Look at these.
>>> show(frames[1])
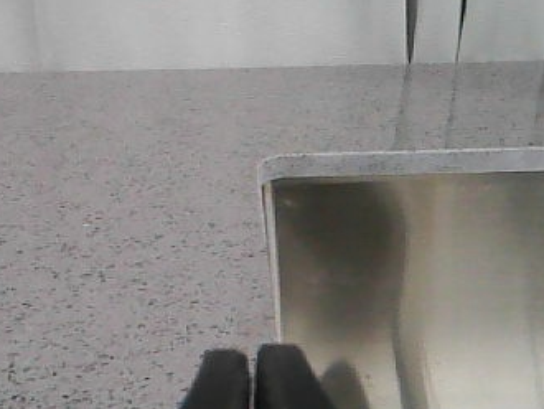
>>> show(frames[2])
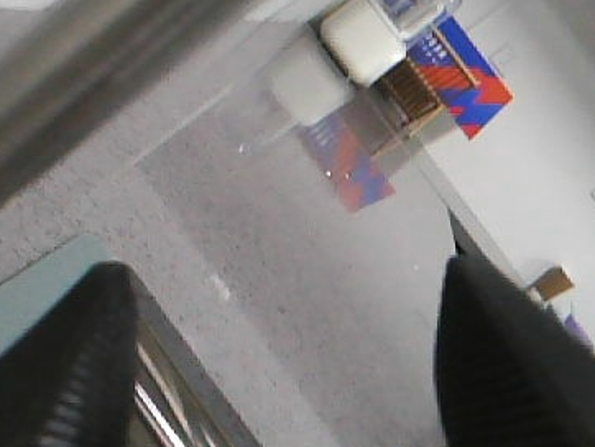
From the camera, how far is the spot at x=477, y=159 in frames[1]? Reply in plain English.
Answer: Looks like 0.465 metres.
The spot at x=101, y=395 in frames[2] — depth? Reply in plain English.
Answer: Depth: 0.098 metres.
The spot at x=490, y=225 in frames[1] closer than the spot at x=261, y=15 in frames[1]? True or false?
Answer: True
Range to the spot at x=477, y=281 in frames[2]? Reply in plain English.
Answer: I'd estimate 0.109 metres.
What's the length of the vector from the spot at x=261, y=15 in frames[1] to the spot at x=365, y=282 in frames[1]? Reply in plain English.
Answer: 0.225 metres or so.
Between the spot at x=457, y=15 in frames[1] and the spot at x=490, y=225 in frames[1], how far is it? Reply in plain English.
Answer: The distance is about 0.195 metres.
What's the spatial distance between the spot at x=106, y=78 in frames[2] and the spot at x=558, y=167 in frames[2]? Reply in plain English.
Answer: Roughly 2.752 metres in a straight line.
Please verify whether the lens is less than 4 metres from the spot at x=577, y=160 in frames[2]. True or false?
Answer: True
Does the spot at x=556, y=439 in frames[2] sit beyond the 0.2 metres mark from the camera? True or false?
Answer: False
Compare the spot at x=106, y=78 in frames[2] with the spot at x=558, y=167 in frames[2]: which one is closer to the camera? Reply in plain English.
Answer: The spot at x=106, y=78 in frames[2] is closer.
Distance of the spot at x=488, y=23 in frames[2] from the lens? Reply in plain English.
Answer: 2.644 metres from the camera.
